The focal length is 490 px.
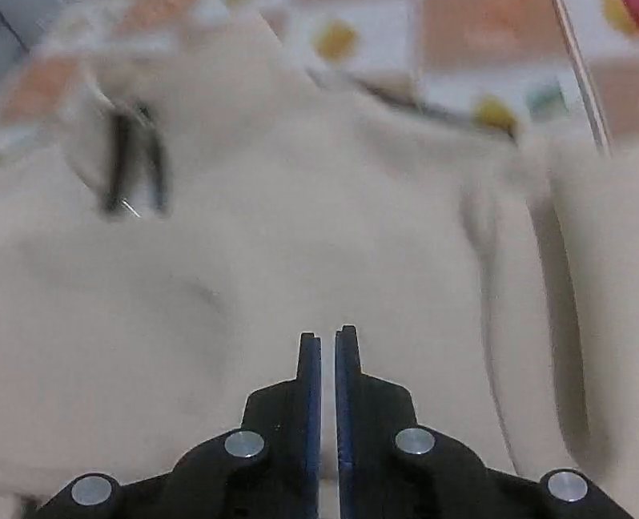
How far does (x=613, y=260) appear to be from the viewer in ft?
0.499

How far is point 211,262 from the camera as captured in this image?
23.9 centimetres

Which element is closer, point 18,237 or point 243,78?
point 243,78

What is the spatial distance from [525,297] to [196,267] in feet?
0.500

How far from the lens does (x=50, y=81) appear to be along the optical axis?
39.7 cm

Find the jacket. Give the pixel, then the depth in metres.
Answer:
(249, 275), 0.229 metres

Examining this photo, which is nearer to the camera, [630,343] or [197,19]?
[630,343]

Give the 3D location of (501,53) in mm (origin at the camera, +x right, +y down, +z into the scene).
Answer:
(108, -121, 260)

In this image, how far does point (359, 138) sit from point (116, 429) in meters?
0.184

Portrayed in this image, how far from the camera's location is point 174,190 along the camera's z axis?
26.2 cm

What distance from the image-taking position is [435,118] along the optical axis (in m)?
0.243

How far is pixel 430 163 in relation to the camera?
237mm

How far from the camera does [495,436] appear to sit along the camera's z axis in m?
0.160

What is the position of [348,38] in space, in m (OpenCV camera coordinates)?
(0.020, -0.147, 0.307)

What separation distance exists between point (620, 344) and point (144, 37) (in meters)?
0.424

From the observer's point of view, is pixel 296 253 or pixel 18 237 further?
pixel 18 237

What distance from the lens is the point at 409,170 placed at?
0.780ft

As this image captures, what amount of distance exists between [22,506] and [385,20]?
0.364m
